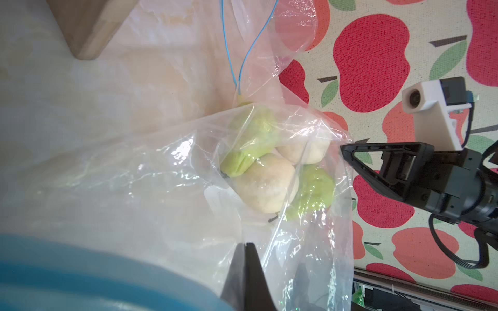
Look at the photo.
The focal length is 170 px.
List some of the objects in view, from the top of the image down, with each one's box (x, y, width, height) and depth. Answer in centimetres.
- apple print tablecloth: [280, 0, 218, 303], 39.8 cm
- wooden block: [47, 0, 92, 60], 10.8 cm
- white round bun: [233, 153, 66, 60], 20.2 cm

